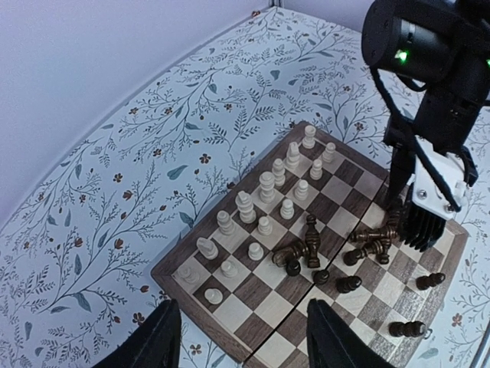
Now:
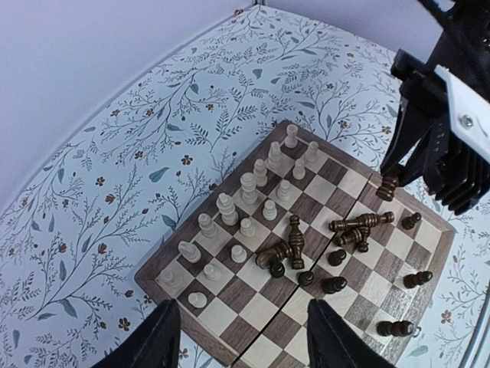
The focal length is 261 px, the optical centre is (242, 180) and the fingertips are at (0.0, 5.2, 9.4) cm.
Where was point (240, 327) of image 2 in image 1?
[255, 324]
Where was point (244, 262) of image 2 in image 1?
[261, 260]
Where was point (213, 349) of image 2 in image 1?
[227, 345]
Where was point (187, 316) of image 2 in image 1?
[203, 312]
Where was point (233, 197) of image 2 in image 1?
[252, 195]
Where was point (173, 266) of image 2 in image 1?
[190, 262]
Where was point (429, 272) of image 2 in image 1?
[441, 274]
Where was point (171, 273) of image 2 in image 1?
[189, 268]
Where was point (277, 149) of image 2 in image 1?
[295, 150]
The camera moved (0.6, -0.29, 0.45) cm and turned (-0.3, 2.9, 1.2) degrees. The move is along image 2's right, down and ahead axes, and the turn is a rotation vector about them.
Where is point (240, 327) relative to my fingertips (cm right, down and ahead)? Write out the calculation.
Match in image 1: (255, 324)
Lens distortion: too large to triangulate
Estimated depth ≈ 23.1 cm
Right of the camera ≈ -0.2 cm
Down from the camera ≈ 14.6 cm
Offset = (right, down, depth) - fingertips = (-0.2, 14.6, 23.1) - (0.0, 5.2, 9.4) = (-0.2, 9.4, 13.7) cm
Between the fingers? no
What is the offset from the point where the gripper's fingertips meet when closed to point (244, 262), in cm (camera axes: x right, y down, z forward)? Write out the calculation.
Match in image 1: (261, 260)
Lens distortion: small
Without the rotation = (261, 260) rotated by (0.3, -2.9, -1.2) degrees = (249, 258)
Shift in x = 249 - 244 = 5 px, too small to triangulate
Estimated depth ≈ 26.5 cm
Right of the camera ≈ 0.2 cm
Down from the camera ≈ 8.6 cm
Offset = (right, down, depth) - fingertips = (0.2, 8.6, 26.5) - (0.0, 5.2, 9.4) = (0.2, 3.4, 17.1) cm
Between the fingers? no
